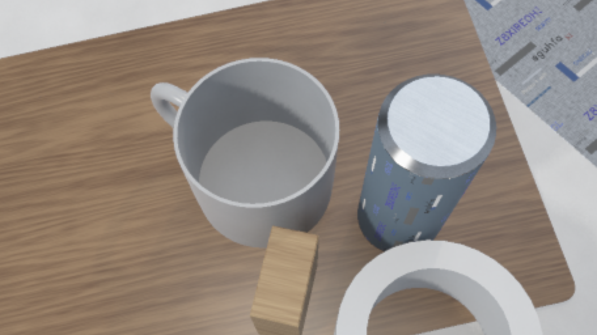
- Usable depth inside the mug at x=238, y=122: 7.2 centimeters
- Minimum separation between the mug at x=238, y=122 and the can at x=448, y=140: 1.8 centimeters
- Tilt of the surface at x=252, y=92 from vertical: 0 deg
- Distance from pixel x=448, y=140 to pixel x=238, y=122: 18.0 centimeters
